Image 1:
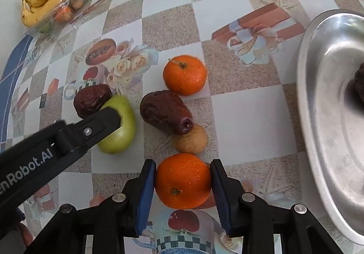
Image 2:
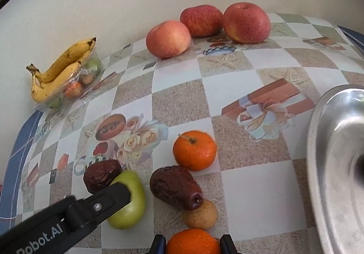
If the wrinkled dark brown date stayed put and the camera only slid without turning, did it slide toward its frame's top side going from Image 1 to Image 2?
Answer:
yes
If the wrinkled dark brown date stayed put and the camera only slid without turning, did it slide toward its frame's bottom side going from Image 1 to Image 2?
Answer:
no
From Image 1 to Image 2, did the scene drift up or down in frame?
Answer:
down
